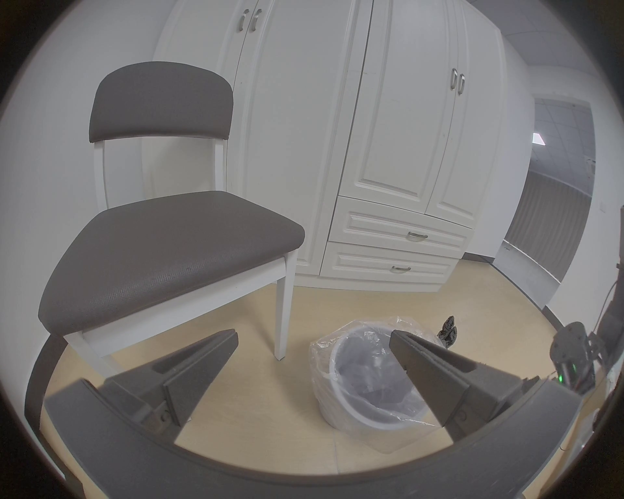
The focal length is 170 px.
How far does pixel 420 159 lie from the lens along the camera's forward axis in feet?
1.708

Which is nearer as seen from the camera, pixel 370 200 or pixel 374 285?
pixel 370 200

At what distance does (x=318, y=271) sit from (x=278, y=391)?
1.613ft

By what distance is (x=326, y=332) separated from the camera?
1.975 feet

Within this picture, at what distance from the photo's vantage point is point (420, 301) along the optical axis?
32.25 inches

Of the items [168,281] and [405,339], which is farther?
[168,281]

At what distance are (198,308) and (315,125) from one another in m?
0.570

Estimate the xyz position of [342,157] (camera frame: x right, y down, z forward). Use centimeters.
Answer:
(10.3, -31.2, 51.8)

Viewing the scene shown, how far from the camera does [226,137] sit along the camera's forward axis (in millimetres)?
402

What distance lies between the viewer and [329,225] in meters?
0.639

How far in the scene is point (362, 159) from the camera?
52.2 cm

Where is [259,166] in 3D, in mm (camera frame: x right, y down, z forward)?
(-176, -283, 516)

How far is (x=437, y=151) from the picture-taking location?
19.81 inches

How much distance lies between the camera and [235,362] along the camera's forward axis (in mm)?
432

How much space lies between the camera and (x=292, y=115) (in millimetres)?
442

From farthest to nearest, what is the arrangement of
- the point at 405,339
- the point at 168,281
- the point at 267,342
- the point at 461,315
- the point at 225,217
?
the point at 461,315 > the point at 267,342 > the point at 225,217 > the point at 168,281 > the point at 405,339

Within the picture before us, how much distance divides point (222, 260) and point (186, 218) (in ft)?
0.461

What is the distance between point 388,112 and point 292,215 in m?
0.505

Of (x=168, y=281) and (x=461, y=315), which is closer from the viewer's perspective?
(x=168, y=281)

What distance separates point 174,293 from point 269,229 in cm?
15.3

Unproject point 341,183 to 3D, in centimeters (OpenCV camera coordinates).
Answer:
(10.5, -23.3, 56.2)

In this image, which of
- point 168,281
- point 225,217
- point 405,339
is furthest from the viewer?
point 225,217

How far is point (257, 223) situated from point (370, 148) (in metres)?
0.485
